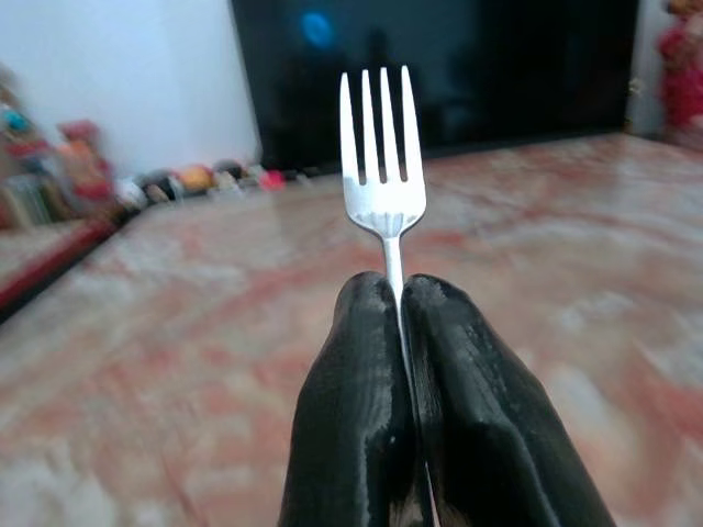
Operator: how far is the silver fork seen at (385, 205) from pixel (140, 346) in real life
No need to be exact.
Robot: Straight line: 34 centimeters.
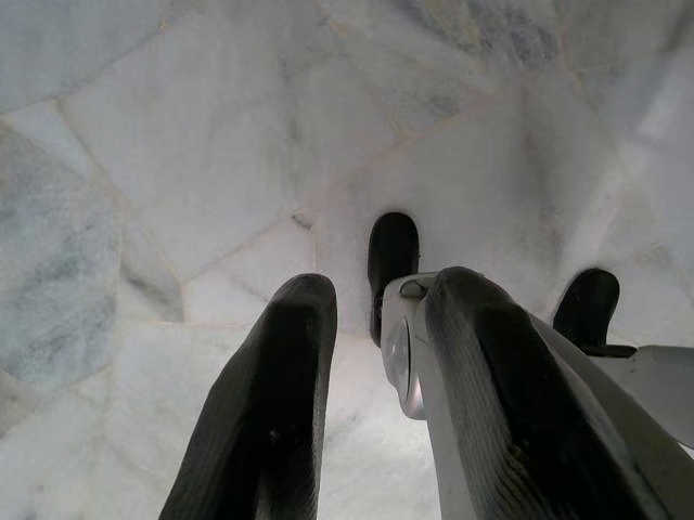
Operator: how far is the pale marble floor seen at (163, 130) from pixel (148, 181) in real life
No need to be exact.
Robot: Straight line: 8 centimeters.
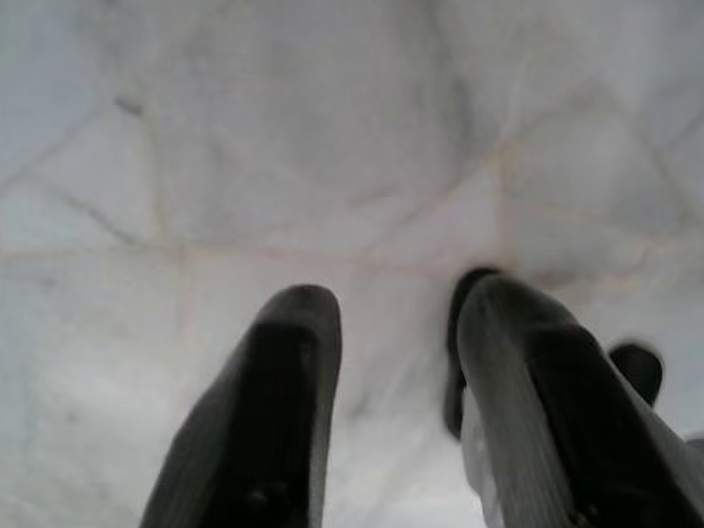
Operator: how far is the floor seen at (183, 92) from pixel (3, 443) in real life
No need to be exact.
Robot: Straight line: 48 centimeters.
